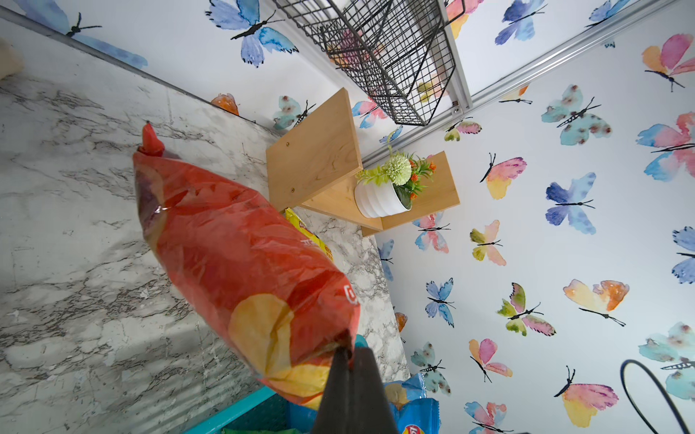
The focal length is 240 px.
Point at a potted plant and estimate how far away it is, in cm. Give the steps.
Position in the image: (389, 186)
Edge pixels: (358, 207), (431, 162)
Size in pixels = √((431 − 358)² + (207 − 162)²) = 86 px
Real size ≈ 21.1 cm
Distance from the camera = focal length × real size ÷ size in pixels = 240 × 21.1 ÷ 86 = 58.9 cm
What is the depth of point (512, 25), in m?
0.522
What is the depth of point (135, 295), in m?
0.285
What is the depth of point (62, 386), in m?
0.225
